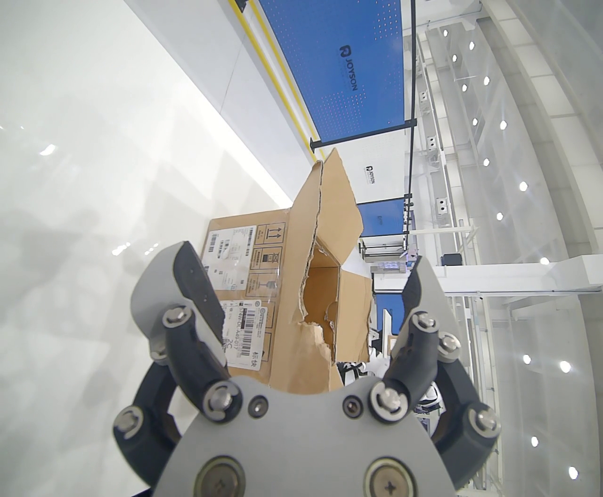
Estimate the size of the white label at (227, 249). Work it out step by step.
True span: about 9.7 cm
Endpoints: (221, 289), (231, 228)
Span in the image = sqrt((231 - 221)^2 + (289 - 228)^2) = 62 px
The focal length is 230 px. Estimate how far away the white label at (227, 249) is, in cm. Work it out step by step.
Distance = focal length * true span / span in the image = 230 * 9.7 / 62 = 36.0 cm
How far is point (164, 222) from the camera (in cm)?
31.8
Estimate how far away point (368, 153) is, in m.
2.703
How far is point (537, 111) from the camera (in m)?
5.807
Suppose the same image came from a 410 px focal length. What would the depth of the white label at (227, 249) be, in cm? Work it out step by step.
Distance = focal length * true span / span in the image = 410 * 9.7 / 62 = 64.1 cm
